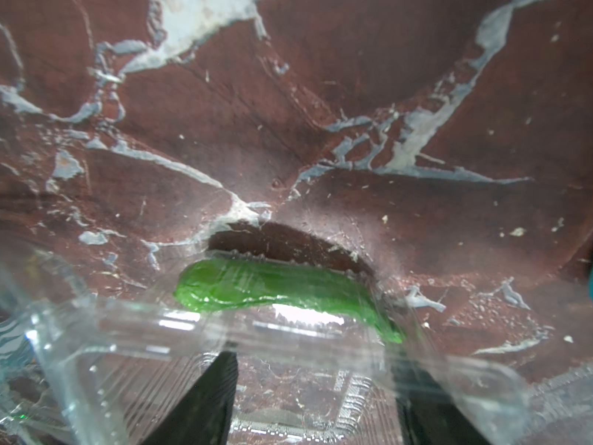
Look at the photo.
Checking: how far is the point at <500, 317> from my camera right now? Measure in cm. Use a full sentence.

The image puts the point at <500, 317> at a depth of 12.0 centimeters.

what is distance between the point at <578, 209> and the point at <331, 109>
Measure in cm. Use a full sentence.

The 3D distance between the point at <578, 209> and the point at <331, 109> comes to 10.7 centimeters.

please estimate depth for the point at <468, 55>
Measure in cm. Use a full sentence.

The distance from the camera to the point at <468, 55> is 7.7 centimeters.

How far into the scene is the point at <578, 209>, counting from the camera? Measure in cm. Use a full sentence.

The estimated depth of the point at <578, 209> from the camera is 9.3 centimeters.

Can you tell how far the point at <393, 17> is from the camera? Measure in cm. Use a full sentence.

The distance between the camera and the point at <393, 17> comes out to 7.5 centimeters.

What's the range from the camera to the point at <311, 90>? Measure in cm. Use a full sentence.

In this image, the depth of the point at <311, 90> is roughly 8.7 centimeters.

Quick one: depth of the point at <331, 109>? Measure in cm. Use a full sentence.

The point at <331, 109> is at a depth of 8.8 centimeters.

What's the distance to the point at <202, 75> from the camera position? Measure in cm. Use a full sentence.

The point at <202, 75> lies at roughly 8.9 centimeters from the camera.

